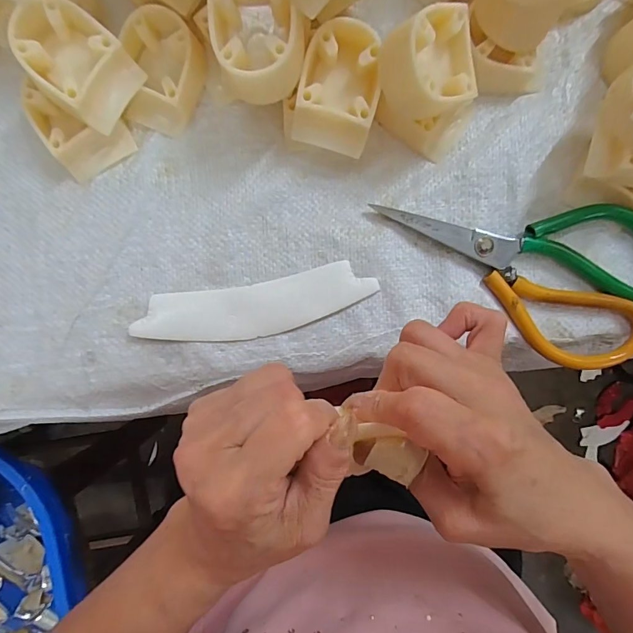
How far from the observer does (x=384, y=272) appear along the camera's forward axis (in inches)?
10.58

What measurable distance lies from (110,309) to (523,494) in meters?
0.255

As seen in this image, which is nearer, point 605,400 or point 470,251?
point 470,251

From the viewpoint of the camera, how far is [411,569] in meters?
0.237

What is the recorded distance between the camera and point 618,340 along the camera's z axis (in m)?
0.273

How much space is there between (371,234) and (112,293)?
0.567 feet

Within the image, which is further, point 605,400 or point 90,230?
point 605,400

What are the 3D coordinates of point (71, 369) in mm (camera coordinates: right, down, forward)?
(-160, 36, 257)

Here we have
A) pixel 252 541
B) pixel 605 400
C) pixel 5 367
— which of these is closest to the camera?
pixel 252 541

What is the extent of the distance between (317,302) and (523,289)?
0.439ft

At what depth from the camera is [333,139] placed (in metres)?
0.260

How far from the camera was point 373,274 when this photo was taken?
26.9 cm

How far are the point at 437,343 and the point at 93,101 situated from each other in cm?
23.8

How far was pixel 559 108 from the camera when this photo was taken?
281mm

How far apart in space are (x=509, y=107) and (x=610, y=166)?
7.4 centimetres

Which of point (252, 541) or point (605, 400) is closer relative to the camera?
point (252, 541)

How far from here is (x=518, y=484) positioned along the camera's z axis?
150 mm

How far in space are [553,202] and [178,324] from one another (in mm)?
260

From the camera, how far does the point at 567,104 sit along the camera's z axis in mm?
281

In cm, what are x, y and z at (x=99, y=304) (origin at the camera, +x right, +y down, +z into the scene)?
(-14.2, -0.6, 26.3)

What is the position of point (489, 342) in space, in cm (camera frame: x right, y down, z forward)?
(8.6, 1.4, 20.0)

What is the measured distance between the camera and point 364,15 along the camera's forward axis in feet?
0.954

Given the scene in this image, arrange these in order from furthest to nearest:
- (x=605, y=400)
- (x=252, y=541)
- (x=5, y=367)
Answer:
(x=605, y=400)
(x=5, y=367)
(x=252, y=541)
